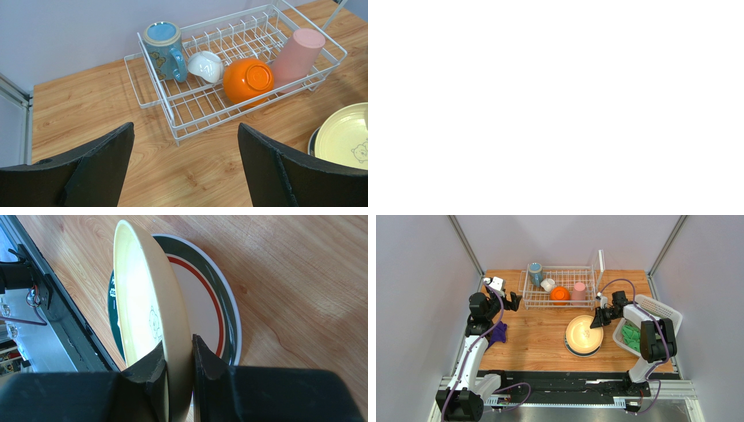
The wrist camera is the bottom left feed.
> Is the tool tip closer to the dark-rimmed plate located at (207, 306) or the cream-yellow plate located at (142, 301)?
[a] the dark-rimmed plate
[b] the cream-yellow plate
a
